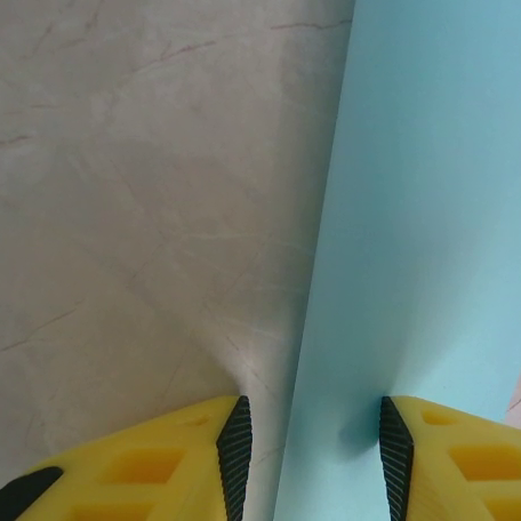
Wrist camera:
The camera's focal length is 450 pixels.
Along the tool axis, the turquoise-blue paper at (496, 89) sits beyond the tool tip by 3 centimeters.
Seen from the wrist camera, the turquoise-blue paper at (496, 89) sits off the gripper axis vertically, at 6 centimeters up.
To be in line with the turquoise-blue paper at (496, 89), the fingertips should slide 4 centimeters right.
